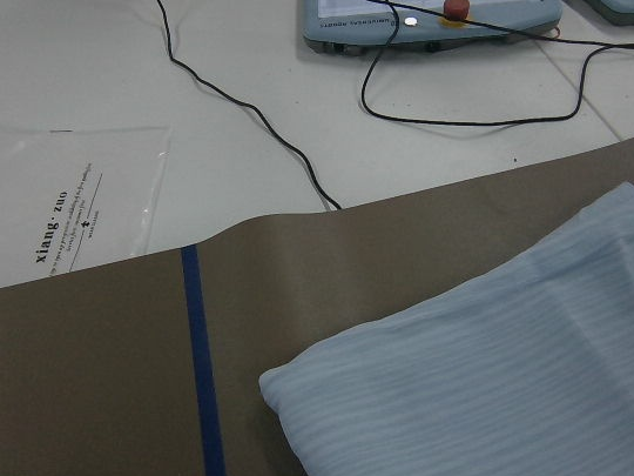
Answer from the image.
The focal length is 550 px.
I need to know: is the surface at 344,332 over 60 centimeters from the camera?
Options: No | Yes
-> No
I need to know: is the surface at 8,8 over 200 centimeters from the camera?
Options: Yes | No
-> No
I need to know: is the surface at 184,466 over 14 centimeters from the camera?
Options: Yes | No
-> Yes
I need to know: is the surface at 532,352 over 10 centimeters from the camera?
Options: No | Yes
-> Yes
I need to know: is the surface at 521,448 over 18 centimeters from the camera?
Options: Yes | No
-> Yes
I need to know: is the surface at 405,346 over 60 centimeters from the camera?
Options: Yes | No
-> No
